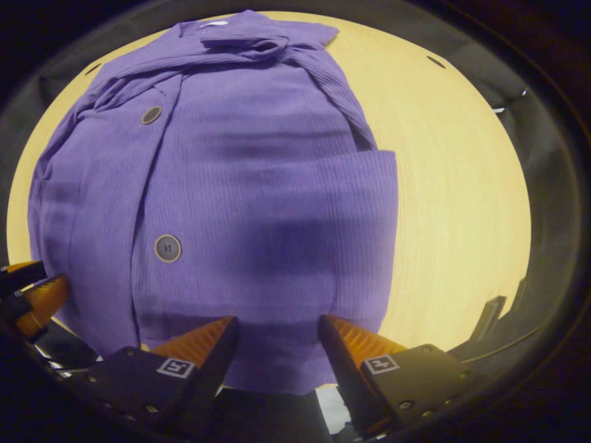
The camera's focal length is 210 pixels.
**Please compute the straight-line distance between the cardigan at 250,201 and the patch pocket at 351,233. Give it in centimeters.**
7.0 cm

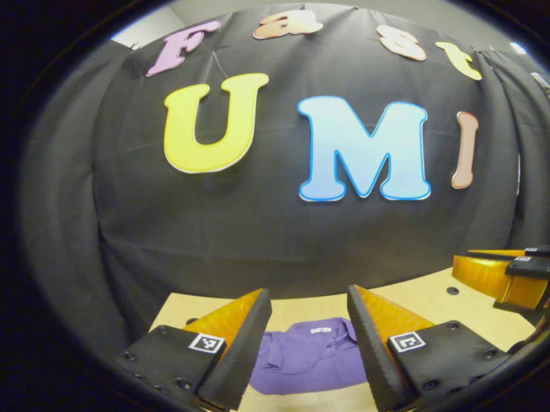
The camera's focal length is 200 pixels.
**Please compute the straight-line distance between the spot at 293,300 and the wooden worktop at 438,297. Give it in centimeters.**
50.6 cm

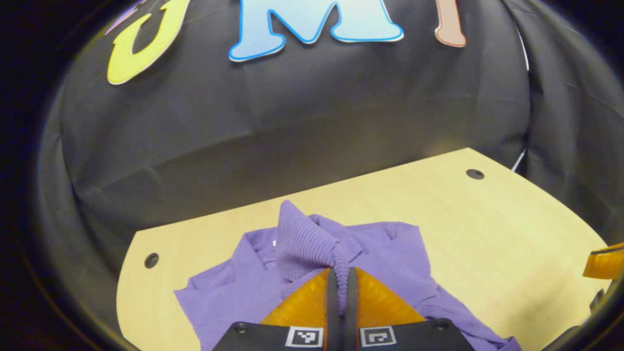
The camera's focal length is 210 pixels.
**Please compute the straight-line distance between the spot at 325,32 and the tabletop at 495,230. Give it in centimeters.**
57.4 cm

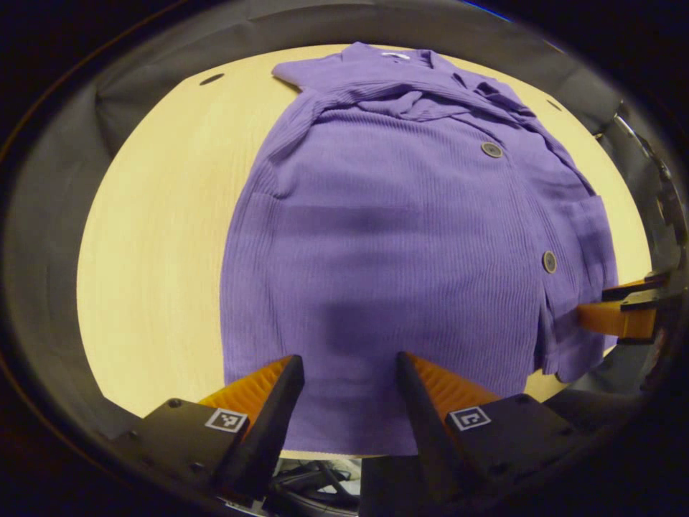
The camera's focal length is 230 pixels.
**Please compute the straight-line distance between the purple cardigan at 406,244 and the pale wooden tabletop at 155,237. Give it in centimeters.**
23.8 cm

